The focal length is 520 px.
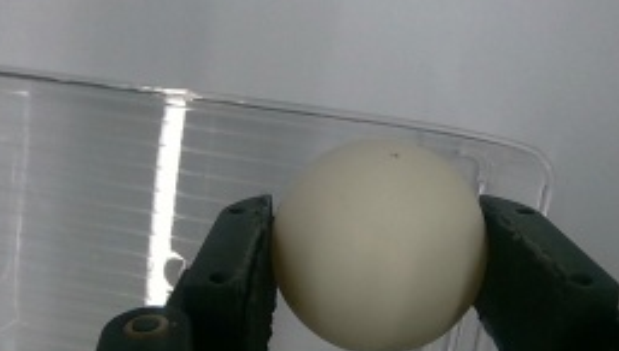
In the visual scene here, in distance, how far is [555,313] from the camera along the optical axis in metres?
0.060

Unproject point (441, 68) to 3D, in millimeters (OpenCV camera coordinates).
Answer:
(57, -46, 225)

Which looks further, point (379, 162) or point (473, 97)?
point (473, 97)

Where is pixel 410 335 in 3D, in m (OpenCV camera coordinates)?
(0.015, 0.024, 0.077)

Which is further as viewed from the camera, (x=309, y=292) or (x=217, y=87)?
(x=217, y=87)

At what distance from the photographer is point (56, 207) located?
0.252 m

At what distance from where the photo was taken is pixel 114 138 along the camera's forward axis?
245 millimetres

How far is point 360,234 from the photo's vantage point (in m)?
0.075

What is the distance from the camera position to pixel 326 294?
76 mm

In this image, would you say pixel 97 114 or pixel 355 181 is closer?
pixel 355 181

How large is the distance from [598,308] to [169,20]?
0.218 metres

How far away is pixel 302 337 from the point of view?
0.246 meters

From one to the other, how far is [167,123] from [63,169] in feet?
0.182

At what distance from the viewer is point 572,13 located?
21.7cm

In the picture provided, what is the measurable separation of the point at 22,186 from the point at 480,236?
0.237 m

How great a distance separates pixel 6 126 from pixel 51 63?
0.123 ft

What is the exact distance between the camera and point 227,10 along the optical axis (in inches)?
9.17
